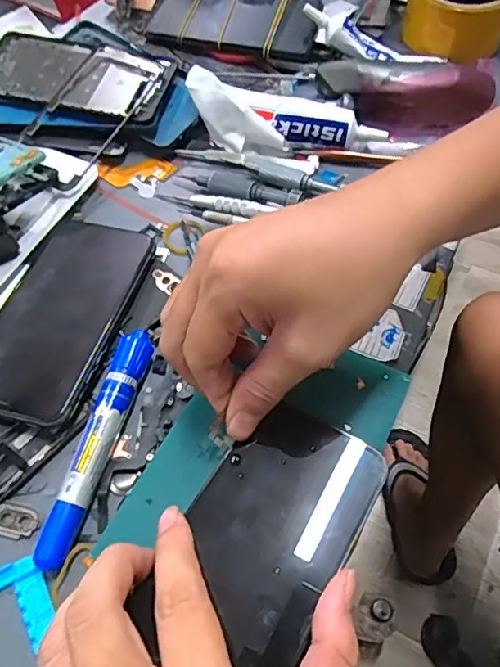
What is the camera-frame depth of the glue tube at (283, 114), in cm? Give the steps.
Edges: (185, 80), (387, 137)
Physical span parallel to the image plane ≈ 16.3 cm
Apparent span = √((387 − 185)² + (137 − 80)²) = 210 px
Focal length ≈ 540 px
Distance = focal length × physical span / apparent span = 540 × 16.3 / 210 = 41.9 cm
